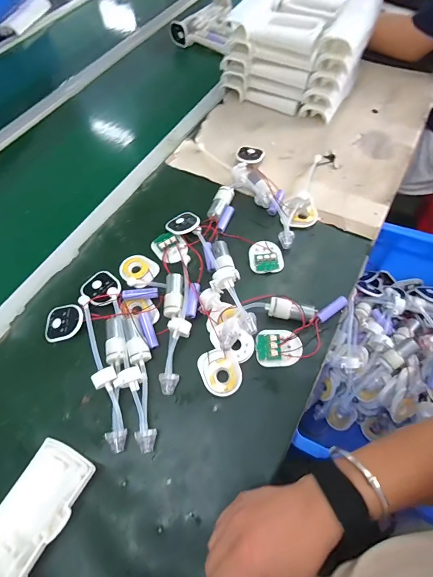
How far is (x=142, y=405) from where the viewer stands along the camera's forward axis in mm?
377

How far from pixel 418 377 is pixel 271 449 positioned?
27.6 centimetres

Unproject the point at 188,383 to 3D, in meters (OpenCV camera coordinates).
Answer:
(-0.035, 0.120, 0.398)

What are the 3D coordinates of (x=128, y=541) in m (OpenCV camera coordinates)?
(-0.091, 0.261, 0.323)

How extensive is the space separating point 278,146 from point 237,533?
601 millimetres

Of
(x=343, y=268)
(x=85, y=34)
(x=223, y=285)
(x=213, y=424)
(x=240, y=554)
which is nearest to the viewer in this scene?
(x=240, y=554)

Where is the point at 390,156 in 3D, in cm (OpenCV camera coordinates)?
(32.5, -24.6, 58.7)

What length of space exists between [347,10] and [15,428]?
863 millimetres

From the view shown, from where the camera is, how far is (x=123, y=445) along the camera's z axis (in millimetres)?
363

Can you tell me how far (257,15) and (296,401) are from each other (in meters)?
0.692

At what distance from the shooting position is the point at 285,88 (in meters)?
0.630

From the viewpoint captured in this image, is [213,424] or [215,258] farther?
[215,258]

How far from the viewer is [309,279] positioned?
18.47 inches

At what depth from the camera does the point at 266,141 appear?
2.038 feet

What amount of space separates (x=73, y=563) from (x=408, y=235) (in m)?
0.652

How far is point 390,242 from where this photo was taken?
1.908 ft

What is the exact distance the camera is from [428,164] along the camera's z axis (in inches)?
33.60

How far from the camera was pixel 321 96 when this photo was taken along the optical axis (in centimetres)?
60.7

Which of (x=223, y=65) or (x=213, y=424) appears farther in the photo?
(x=223, y=65)

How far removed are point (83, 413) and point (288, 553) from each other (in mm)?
272

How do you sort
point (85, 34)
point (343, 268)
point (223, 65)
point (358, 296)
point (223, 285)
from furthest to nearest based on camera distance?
point (85, 34) → point (223, 65) → point (358, 296) → point (343, 268) → point (223, 285)

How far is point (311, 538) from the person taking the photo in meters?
0.243

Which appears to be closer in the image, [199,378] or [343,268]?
[199,378]
